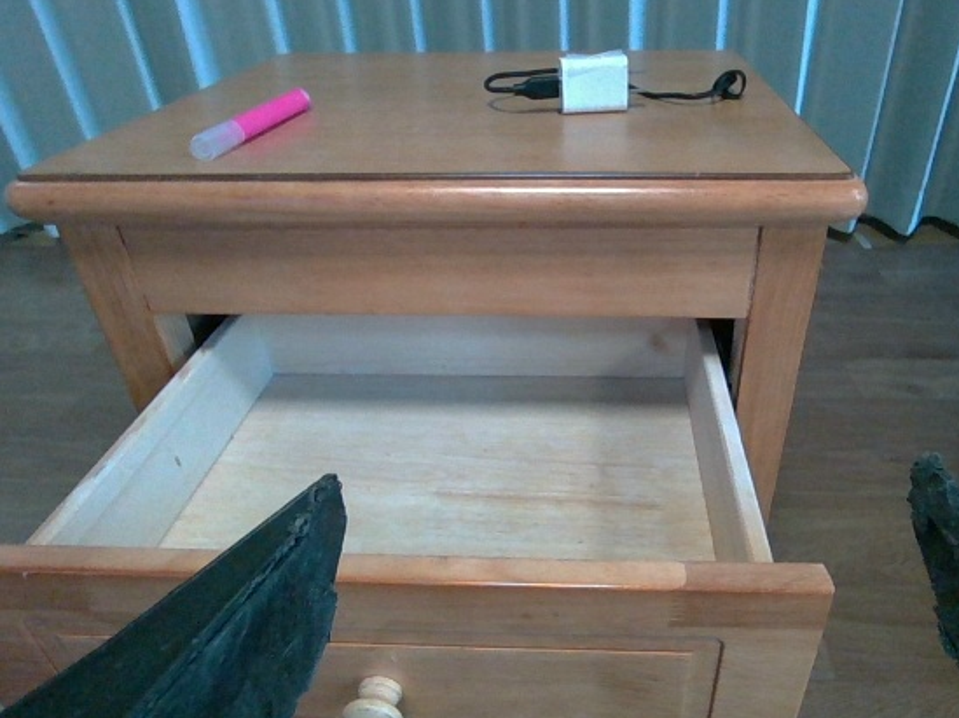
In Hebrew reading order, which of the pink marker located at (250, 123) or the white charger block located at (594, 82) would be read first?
the white charger block

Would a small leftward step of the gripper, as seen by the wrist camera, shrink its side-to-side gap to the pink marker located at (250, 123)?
yes

